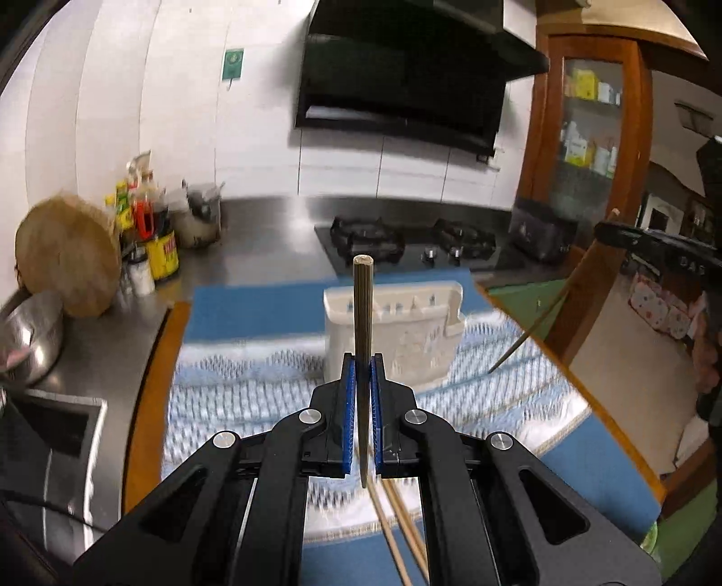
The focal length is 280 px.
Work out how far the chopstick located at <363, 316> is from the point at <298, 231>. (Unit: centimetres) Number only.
95.2
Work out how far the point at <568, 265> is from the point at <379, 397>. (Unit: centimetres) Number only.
141.6
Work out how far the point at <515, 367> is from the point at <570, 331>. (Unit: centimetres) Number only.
102.1
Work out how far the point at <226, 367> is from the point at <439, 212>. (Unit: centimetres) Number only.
112.7
